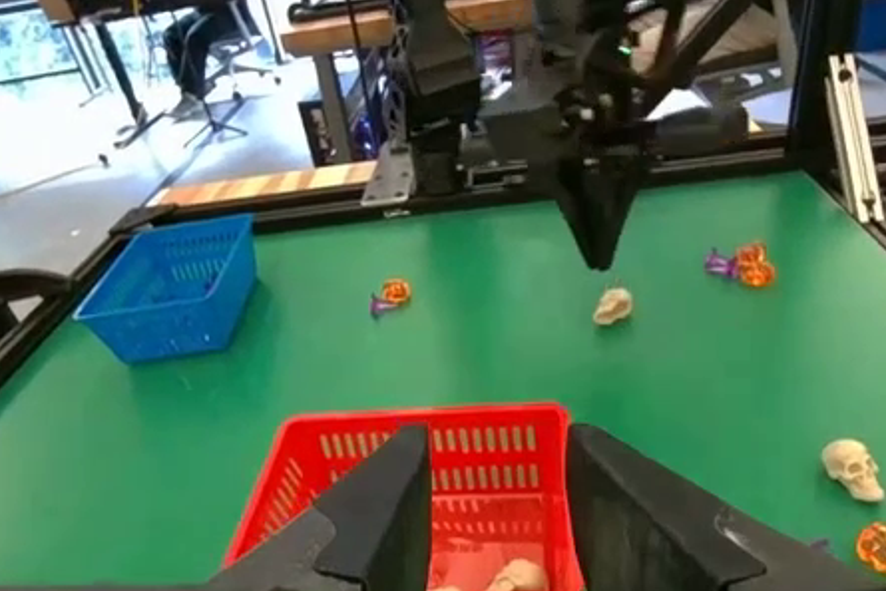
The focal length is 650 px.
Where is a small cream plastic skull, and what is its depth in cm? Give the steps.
Position in the image: (845, 456)
Edge pixels: (837, 439), (867, 500)
Apparent size = sqrt((867 - 837)**2 + (500 - 439)**2) = 68 px
True size ~ 3.2 cm
Depth = focal length * true size / apparent size = 650 * 3.2 / 68 = 30.6 cm
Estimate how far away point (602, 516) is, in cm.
8.7
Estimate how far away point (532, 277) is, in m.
0.544
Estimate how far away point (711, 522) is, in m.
0.070
